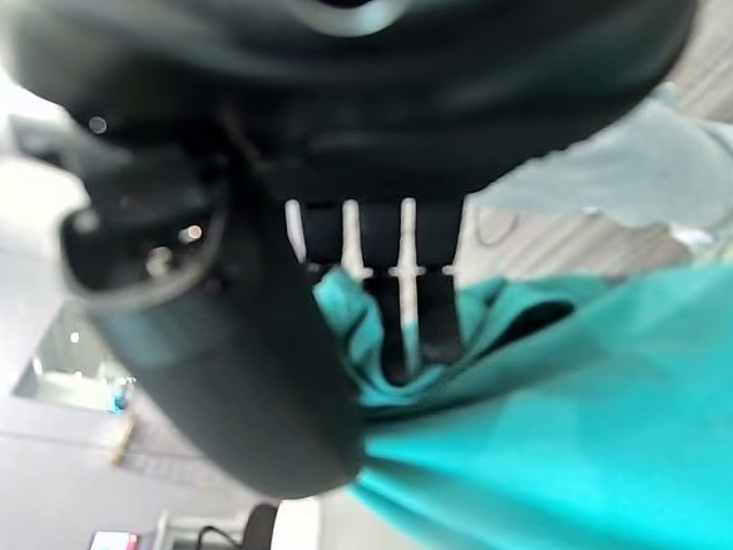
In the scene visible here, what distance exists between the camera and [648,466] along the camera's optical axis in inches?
4.32

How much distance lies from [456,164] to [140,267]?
0.169ft

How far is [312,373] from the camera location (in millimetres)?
66

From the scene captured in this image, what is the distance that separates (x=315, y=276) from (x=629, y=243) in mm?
951

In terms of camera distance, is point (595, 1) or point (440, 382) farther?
point (440, 382)

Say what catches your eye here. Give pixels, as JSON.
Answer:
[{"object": "teal cloth", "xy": [602, 411]}]

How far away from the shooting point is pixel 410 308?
5.09 inches

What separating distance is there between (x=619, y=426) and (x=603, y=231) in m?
0.967

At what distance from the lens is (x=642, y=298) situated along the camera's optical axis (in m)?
0.143

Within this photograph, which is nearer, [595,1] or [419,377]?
[595,1]

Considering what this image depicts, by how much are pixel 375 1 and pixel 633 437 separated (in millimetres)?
136

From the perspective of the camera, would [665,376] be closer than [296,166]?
No

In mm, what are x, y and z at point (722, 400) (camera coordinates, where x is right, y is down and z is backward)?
(117, 41, -119)

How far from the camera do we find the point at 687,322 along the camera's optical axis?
0.452 ft

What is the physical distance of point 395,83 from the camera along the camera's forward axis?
49 mm

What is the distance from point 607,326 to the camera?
0.136 metres

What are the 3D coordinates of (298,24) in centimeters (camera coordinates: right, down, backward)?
(-0.7, -2.7, -4.2)

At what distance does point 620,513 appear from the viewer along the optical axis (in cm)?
10.7
